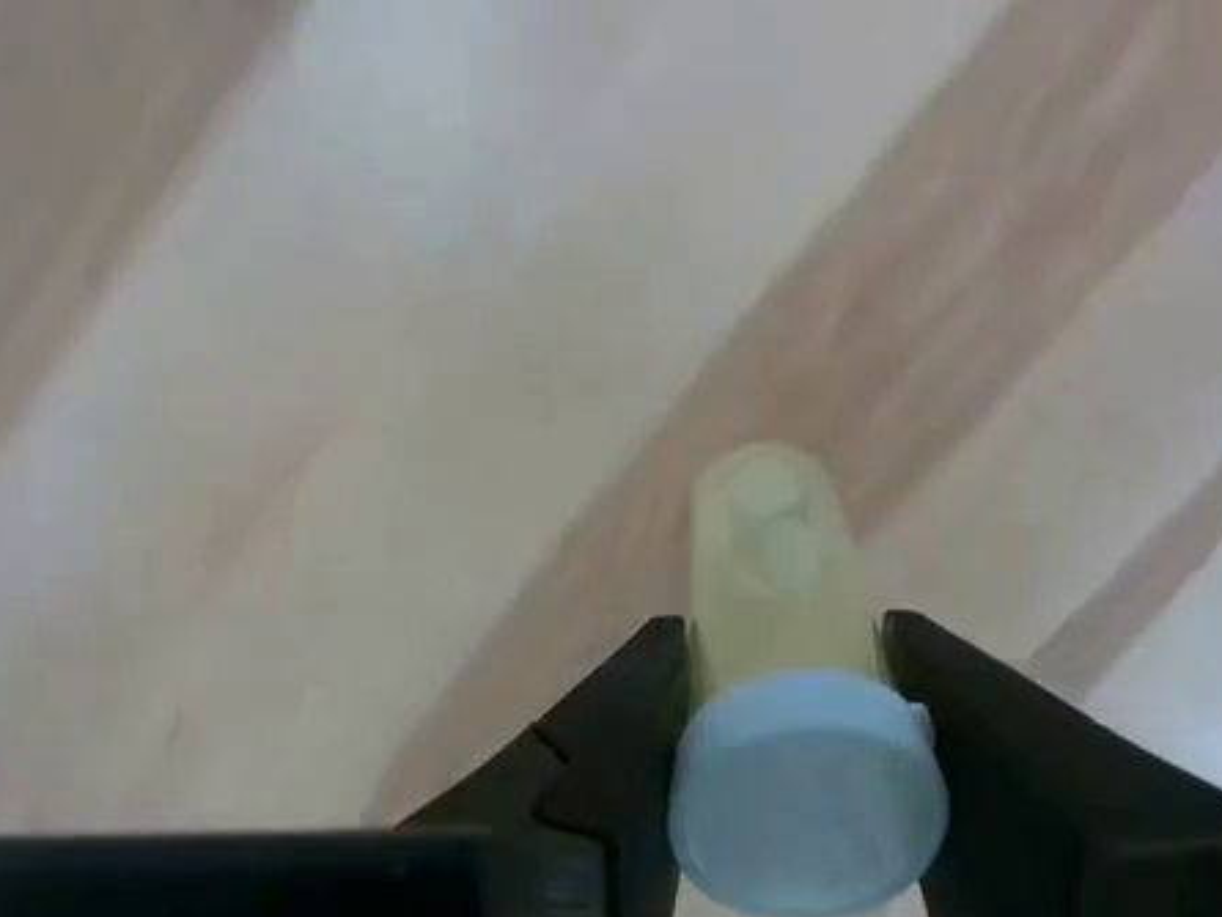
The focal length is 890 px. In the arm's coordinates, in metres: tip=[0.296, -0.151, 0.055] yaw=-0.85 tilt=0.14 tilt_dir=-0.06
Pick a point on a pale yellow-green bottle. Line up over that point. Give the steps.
Pale yellow-green bottle: at (778, 610)
Spot straight below the gripper: (780, 659)
Error right in the image ≈ -0.002 m
Error up in the image ≈ 0.011 m
Image right, in the arm's axes = (cos(yaw), sin(yaw)) = (cos(-0.85), sin(-0.85)) = (0.660, -0.751)
Image up, in the arm's axes = (-sin(yaw), cos(yaw)) = (0.751, 0.660)
Move = error right · image right + error up · image up = -0.002 · (0.660, -0.751) + 0.011 · (0.751, 0.660) = (0.007, 0.009) m
Target = tip + move = (0.296, -0.151) + (0.007, 0.009) = (0.303, -0.142) m
Length of the move = √(0.007² + 0.009²) = 0.011 m
Lined up already (within 0.02 m)? 0.011 < 0.02, so yes
